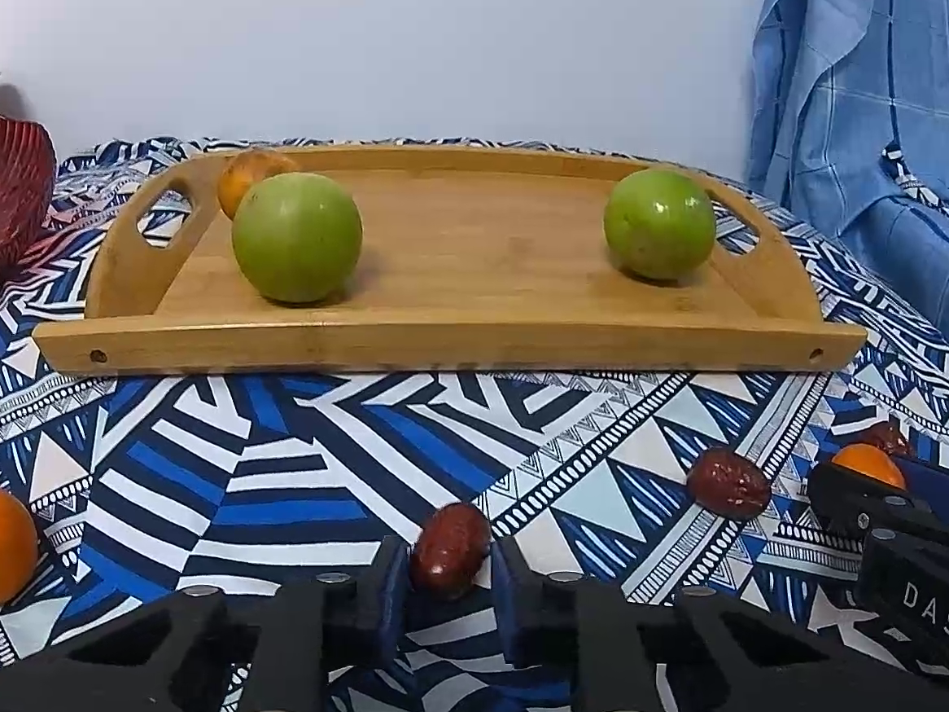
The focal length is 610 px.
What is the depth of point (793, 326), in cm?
24.5
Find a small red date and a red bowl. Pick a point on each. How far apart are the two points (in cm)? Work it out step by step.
Small red date: at (448, 542), depth: about 15.7 cm
Red bowl: at (17, 159), depth: about 34.8 cm
Offset across the image: about 39.7 cm
Depth offset = 34.8 - 15.7 = 19.1 cm
Distance = sqrt(offset across the image^2 + depth offset^2) = sqrt(39.7^2 + 19.1^2) = 44.1 cm
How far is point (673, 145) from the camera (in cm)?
69.6
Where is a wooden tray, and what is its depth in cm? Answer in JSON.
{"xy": [457, 346], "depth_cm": 23.7}
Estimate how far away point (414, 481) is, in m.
0.204
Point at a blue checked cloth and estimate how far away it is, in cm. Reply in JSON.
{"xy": [904, 94], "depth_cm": 52.1}
